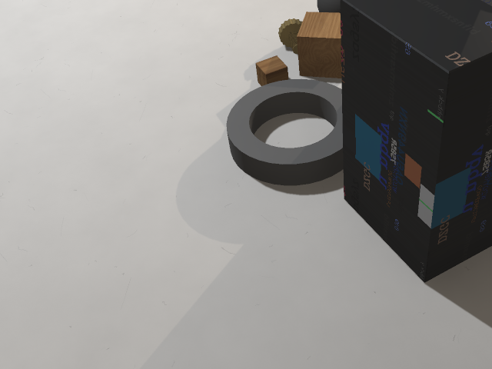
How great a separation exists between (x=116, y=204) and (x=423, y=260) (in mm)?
254

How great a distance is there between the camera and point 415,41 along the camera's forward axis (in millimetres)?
362

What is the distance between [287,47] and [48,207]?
0.976ft

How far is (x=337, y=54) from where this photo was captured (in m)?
0.625

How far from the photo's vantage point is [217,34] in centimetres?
72.7

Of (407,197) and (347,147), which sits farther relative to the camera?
(347,147)

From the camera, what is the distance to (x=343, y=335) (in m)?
0.440

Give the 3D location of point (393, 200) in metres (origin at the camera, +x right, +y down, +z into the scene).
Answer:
(0.100, 0.011, 0.452)

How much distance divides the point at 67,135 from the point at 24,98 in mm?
89

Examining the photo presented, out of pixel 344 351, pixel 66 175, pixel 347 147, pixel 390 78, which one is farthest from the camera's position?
pixel 66 175

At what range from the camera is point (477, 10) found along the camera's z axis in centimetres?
37.7

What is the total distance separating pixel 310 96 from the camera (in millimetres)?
595

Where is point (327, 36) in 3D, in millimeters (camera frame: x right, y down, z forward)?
(76, -138, 617)

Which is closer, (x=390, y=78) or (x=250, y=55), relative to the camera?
(x=390, y=78)

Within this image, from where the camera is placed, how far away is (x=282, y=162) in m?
0.532

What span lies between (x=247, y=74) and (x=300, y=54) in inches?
2.38

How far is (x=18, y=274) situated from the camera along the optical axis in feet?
1.679
